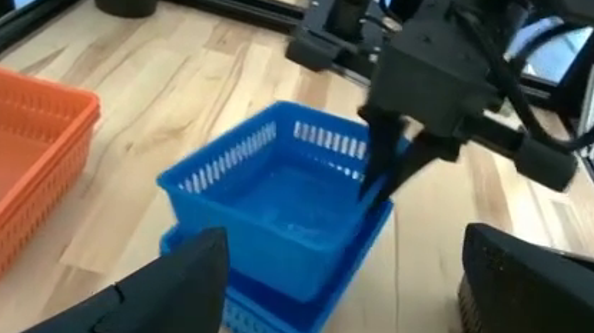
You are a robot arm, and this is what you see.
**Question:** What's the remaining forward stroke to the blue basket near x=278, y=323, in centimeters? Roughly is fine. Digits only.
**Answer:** 13

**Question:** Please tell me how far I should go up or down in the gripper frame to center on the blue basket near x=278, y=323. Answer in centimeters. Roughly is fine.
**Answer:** down by 12

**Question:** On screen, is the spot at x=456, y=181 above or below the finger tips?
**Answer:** above

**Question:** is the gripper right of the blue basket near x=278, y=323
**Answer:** yes

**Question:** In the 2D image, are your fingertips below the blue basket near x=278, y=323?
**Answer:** no

